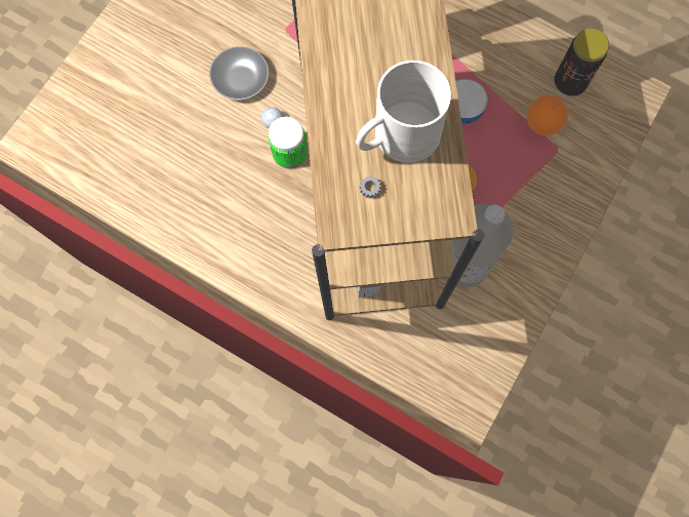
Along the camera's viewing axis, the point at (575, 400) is 2.01 metres out.
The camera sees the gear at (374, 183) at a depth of 0.99 metres.
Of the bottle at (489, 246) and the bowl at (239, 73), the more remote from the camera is the bowl.
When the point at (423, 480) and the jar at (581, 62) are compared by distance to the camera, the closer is the jar at (581, 62).
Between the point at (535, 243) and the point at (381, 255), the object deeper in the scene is the point at (535, 243).
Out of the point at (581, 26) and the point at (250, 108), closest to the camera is the point at (250, 108).
